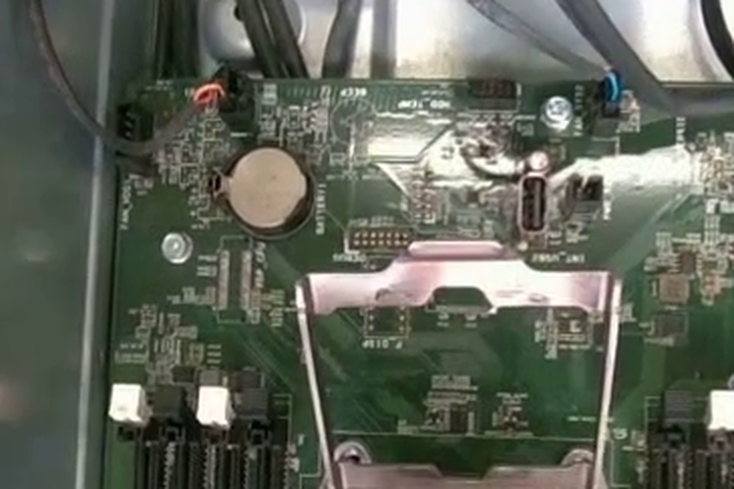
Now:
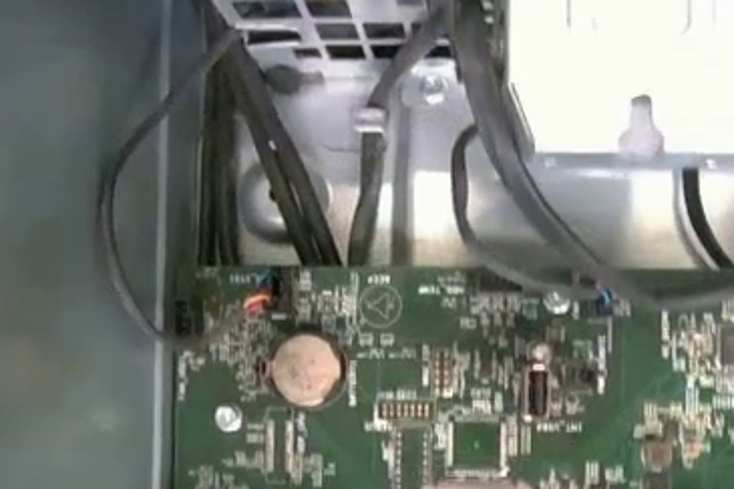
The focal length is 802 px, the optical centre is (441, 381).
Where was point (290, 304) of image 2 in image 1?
[252, 120]
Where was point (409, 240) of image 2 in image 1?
[389, 64]
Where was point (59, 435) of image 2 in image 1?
out of view
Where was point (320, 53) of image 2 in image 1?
out of view
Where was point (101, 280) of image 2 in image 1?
[23, 40]
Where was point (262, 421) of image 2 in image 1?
[215, 252]
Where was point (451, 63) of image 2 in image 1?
out of view
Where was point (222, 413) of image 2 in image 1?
[170, 242]
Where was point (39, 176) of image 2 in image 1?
out of view
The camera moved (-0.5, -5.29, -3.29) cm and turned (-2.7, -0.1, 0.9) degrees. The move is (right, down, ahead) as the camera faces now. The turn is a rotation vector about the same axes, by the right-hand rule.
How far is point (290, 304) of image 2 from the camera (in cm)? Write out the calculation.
Same point in image 1: (252, 120)
Lens distortion: small
With the camera's turn undone = (252, 120) rotated by (2.7, 0.1, -0.9) degrees = (246, 81)
Parallax in y = 81 − 304 = -223 px
Pixels from centre = 81 − 381 = -300 px
Depth = (focal length × move down − pixels from centre × move ahead) ÷ parallax = (802 × (-5.29) − (-300) × (-3.29)) ÷ (-223) = (-4242.58 − 987) ÷ (-223) = -5229.58 ÷ (-223) = 23.5 cm
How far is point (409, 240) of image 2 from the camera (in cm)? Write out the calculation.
Same point in image 1: (389, 64)
Lens distortion: small
With the camera's turn undone = (389, 64) rotated by (2.7, 0.1, -0.9) degrees = (384, 20)
Parallax in y = 20 − 240 = -220 px
Pixels from centre = 20 − 381 = -361 px
Depth = (focal length × move down − pixels from centre × move ahead) ÷ parallax = (802 × (-5.29) − (-361) × (-3.29)) ÷ (-220) = (-4242.58 − 1187.69) ÷ (-220) = -5430.27 ÷ (-220) = 24.7 cm
